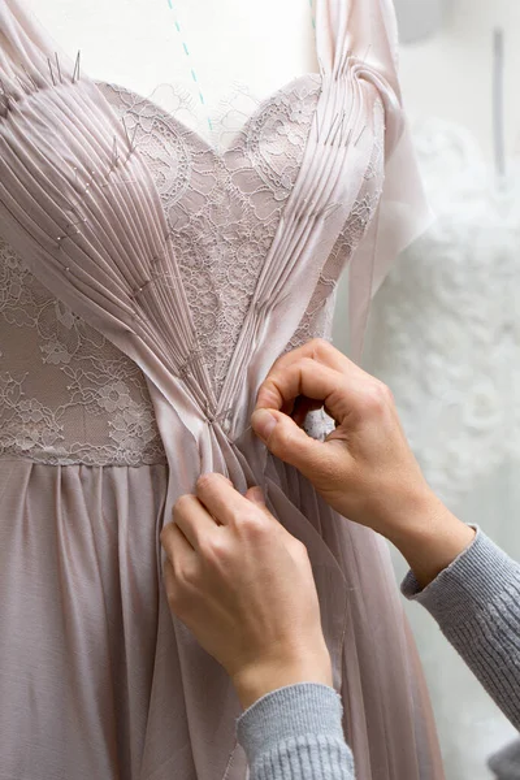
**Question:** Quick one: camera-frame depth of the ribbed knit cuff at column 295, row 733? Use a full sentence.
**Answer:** Seen from the camera, the ribbed knit cuff at column 295, row 733 lies at a depth of 31.0in.

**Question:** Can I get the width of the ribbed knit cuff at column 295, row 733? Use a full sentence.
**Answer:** For the ribbed knit cuff at column 295, row 733, the width is 2.5in.

